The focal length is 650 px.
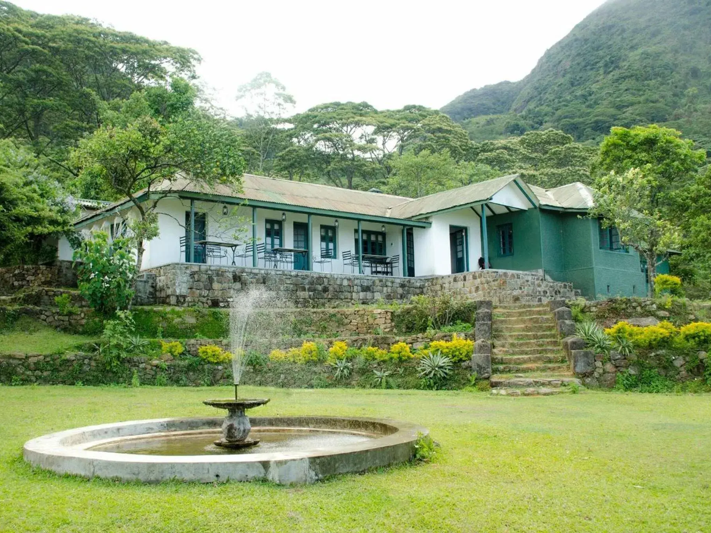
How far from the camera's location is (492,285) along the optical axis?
893 inches

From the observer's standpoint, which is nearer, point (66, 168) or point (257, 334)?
point (257, 334)

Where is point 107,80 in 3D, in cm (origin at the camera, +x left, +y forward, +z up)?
(1536, 4031, 1153)

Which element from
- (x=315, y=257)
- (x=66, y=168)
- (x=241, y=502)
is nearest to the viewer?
(x=241, y=502)

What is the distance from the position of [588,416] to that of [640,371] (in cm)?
470

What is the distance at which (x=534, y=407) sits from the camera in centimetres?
1124

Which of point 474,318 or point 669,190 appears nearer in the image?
point 474,318

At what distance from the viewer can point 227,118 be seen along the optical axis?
4449cm

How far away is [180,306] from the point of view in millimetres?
19451

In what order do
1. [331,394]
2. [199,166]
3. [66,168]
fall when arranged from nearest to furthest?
[331,394]
[199,166]
[66,168]

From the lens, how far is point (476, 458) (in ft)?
22.0

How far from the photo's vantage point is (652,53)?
246ft

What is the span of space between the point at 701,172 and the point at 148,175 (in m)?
28.5

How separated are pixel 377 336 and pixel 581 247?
40.5 ft

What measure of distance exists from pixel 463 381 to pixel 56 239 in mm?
18201

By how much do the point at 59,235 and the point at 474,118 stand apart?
61.8 meters

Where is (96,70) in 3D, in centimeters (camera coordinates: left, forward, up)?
(1623, 4073, 1225)

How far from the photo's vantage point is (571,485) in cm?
565

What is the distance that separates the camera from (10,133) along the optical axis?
1464 inches

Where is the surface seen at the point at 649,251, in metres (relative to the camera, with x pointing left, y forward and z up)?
(-9.38, 21.03, 0.47)

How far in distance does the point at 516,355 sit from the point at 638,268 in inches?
540

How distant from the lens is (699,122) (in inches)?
2300

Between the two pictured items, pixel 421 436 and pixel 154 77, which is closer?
pixel 421 436
